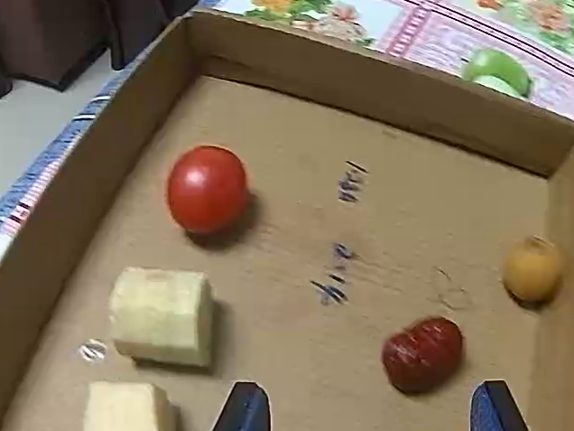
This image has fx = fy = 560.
Q: Does the red tomato seen at (208, 189) appear to the left or to the right of the dark red date in the frame?
A: left
Q: In the picture, would the dark red date be moved right or left to get to the small yellow fruit seen at (534, 270)?
A: right
Q: I need the image direction: is the dark red date up or down from the shallow cardboard tray seen at (379, 112) in this shot?
A: down
Q: Assuming the red tomato seen at (208, 189) stays put, should the dark red date be carried down or up in the picture to reach it?
A: up
